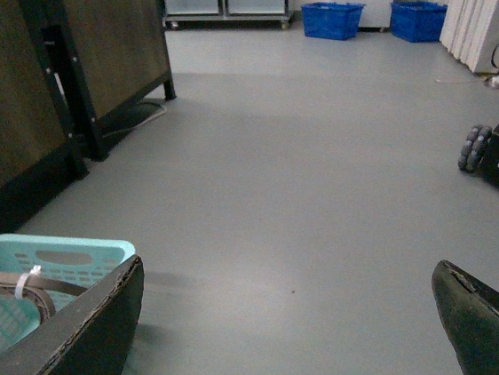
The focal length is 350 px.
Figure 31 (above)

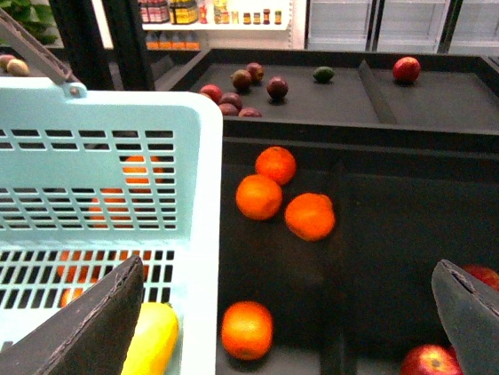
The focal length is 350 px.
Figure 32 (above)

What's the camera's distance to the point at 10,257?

Judging by eye, the point at 10,257 is 41.4 cm from the camera.

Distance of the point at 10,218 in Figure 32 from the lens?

In camera coordinates, the point at 10,218 in Figure 32 has a depth of 41.2 cm.

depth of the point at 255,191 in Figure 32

Looking through the camera, the point at 255,191 in Figure 32 is about 60.9 cm away.

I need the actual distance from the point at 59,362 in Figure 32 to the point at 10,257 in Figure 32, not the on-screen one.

From the point at 59,362 in Figure 32 to the point at 10,257 in Figure 32 it is 42.9 cm.

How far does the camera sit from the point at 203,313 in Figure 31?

Looking through the camera, the point at 203,313 in Figure 31 is about 73.8 cm away.

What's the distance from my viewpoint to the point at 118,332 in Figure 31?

Measured from the camera, the point at 118,332 in Figure 31 is 8.4 cm away.

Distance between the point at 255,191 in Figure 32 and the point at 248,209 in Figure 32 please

Going straight from the point at 255,191 in Figure 32 to the point at 248,209 in Figure 32 covers 3.5 cm.

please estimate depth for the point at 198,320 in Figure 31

The distance from the camera to the point at 198,320 in Figure 31 comes out to 72.4 cm.

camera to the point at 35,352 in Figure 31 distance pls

The camera sees the point at 35,352 in Figure 31 at a depth of 6.4 cm.

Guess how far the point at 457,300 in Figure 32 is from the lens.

The point at 457,300 in Figure 32 has a depth from the camera of 8.7 cm.

